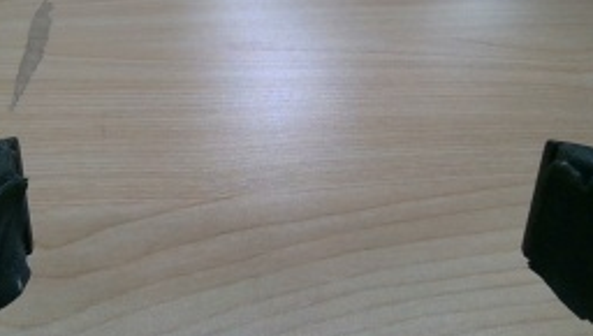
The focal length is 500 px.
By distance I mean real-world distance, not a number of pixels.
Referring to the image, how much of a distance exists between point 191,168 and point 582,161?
117mm

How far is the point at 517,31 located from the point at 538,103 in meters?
0.066

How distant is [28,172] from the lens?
0.157 meters

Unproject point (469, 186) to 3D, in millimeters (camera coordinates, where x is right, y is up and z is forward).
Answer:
(59, -6, 186)

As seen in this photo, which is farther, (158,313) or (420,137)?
(420,137)

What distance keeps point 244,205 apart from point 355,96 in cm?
7.9

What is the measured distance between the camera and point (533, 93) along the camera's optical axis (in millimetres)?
237

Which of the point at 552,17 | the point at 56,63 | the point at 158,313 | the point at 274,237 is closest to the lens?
the point at 158,313

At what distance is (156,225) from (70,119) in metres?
0.061

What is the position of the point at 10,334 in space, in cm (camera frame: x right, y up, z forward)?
(-7.1, -4.2, 11.8)

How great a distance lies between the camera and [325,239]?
158 millimetres

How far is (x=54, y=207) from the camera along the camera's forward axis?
14.8 centimetres

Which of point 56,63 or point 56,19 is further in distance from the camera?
point 56,19

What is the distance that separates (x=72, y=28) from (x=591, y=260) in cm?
21.8

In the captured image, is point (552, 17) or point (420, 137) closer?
point (420, 137)

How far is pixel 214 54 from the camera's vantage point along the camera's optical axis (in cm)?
22.4

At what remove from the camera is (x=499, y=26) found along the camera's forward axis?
281mm

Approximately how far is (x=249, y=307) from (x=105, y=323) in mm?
38

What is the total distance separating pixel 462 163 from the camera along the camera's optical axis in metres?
0.194

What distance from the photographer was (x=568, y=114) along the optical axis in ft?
0.749

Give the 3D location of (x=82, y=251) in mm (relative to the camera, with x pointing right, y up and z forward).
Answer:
(-62, -24, 139)

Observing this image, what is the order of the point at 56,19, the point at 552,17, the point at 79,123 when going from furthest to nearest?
the point at 552,17 → the point at 56,19 → the point at 79,123

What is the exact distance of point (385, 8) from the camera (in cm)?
28.0
